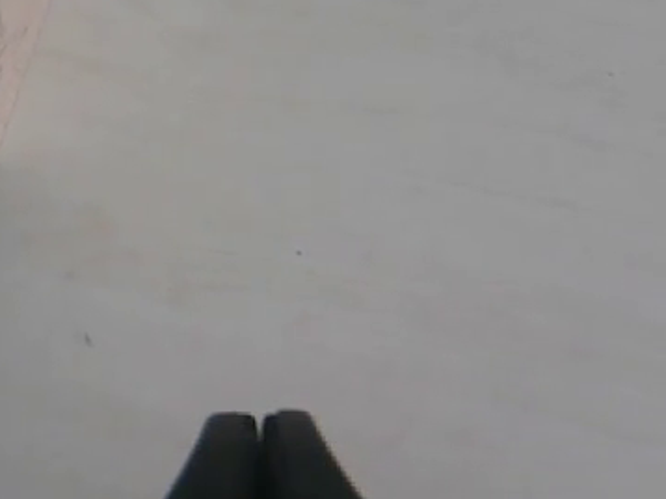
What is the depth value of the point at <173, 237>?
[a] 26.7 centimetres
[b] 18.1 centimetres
a
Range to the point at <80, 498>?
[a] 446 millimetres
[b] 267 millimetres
b
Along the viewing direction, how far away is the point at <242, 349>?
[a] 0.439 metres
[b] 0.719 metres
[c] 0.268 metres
c
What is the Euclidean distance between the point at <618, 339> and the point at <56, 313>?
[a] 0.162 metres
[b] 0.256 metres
a
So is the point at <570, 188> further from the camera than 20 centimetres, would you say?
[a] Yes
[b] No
a
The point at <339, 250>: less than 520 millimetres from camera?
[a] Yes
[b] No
a
